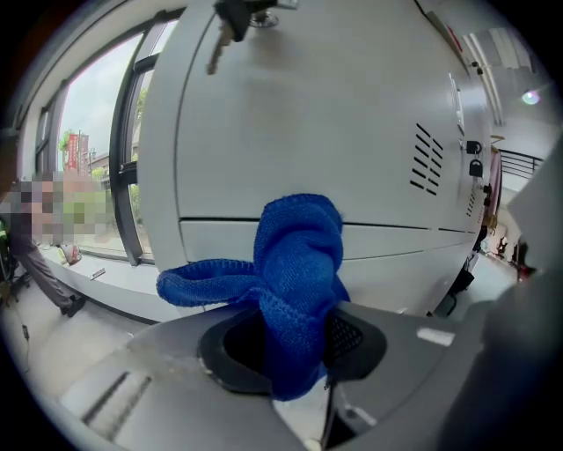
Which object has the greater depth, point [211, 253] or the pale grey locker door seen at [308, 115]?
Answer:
Point [211, 253].
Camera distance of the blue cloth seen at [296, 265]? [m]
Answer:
0.084 meters.
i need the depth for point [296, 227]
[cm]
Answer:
9.4 centimeters.
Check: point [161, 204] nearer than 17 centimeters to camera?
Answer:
Yes.
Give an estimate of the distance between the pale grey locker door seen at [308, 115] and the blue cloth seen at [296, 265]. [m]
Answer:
0.096 meters.
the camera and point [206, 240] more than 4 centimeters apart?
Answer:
Yes.
